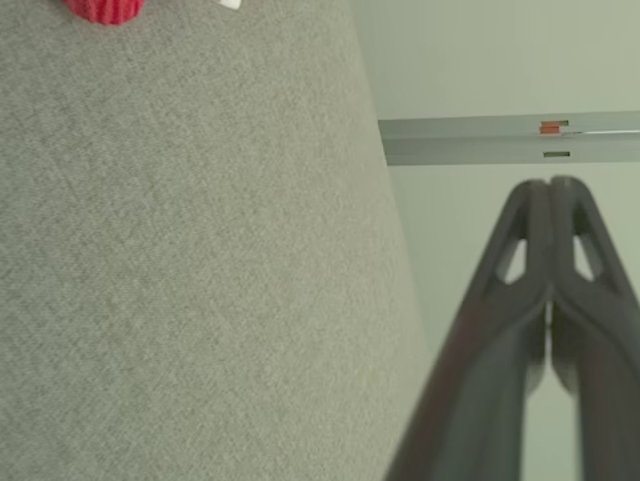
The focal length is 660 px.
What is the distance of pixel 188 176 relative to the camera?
266 mm

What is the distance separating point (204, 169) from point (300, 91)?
91mm

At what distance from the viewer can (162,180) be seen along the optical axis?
254 mm

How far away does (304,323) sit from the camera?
1.169 ft

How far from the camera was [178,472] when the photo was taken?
0.27 meters

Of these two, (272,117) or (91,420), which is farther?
(272,117)

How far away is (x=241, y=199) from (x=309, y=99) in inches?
3.20

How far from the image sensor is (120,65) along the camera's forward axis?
0.763 ft

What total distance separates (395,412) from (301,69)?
0.27 metres

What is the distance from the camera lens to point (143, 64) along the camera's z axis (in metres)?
0.24

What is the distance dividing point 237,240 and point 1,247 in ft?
0.35

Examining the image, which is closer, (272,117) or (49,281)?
(49,281)

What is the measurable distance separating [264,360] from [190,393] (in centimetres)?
5.3

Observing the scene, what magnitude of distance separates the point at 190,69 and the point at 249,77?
42 millimetres

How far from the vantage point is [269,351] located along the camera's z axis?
1.073ft

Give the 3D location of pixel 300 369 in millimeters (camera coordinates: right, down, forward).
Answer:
(-8, 64, 356)

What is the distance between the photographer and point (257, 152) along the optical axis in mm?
310

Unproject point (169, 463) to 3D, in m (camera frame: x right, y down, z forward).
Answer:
(-0.051, 0.079, 0.268)

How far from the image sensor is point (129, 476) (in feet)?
0.82

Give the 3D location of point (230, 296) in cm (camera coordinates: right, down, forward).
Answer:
(-3.5, 2.2, 29.6)
